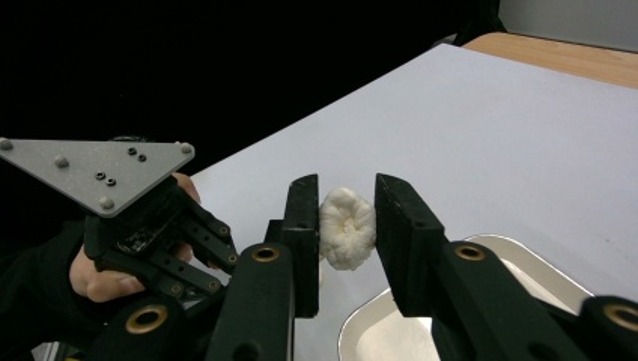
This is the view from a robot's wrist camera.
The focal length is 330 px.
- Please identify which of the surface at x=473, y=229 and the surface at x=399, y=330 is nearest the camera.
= surface at x=399, y=330
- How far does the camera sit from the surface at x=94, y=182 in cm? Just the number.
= 16.7
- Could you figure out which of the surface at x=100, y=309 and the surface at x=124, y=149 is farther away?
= surface at x=100, y=309
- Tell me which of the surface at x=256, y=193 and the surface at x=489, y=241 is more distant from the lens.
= surface at x=256, y=193
